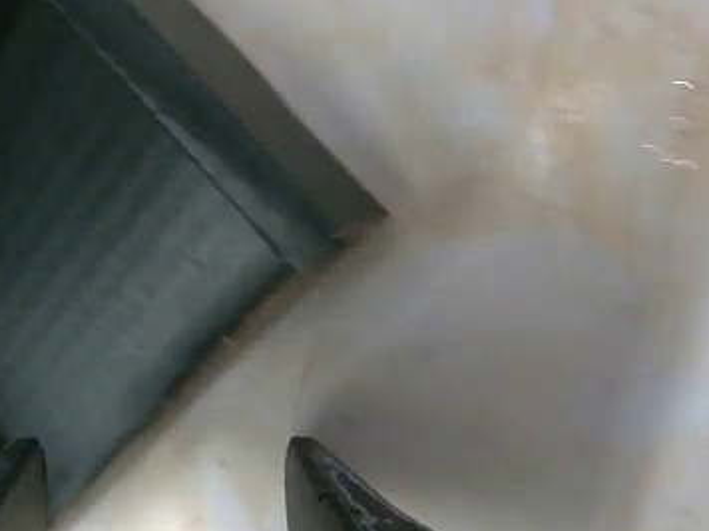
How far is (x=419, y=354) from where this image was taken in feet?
0.458

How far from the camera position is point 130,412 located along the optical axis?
154mm

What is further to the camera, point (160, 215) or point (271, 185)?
point (160, 215)

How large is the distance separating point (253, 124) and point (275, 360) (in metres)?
0.044

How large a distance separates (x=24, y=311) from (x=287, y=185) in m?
0.068

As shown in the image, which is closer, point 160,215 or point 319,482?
point 319,482

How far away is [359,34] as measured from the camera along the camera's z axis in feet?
0.442

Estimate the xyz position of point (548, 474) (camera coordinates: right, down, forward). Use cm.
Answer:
(2.9, 3.2, 13.5)

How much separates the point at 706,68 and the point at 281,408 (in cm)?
8.1

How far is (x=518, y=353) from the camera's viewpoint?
0.439 feet

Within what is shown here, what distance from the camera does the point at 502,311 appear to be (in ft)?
0.438

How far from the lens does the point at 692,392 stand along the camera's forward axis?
126mm

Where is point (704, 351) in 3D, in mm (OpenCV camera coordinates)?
(46, 12, 125)

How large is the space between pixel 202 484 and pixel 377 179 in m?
0.067

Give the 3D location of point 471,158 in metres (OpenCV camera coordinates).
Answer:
(0.016, -0.015, 0.132)

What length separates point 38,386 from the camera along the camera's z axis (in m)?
0.160

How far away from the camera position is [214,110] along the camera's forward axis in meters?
0.122

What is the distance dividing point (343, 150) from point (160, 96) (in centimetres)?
3.1

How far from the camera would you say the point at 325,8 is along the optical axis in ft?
0.447

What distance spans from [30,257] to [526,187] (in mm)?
89
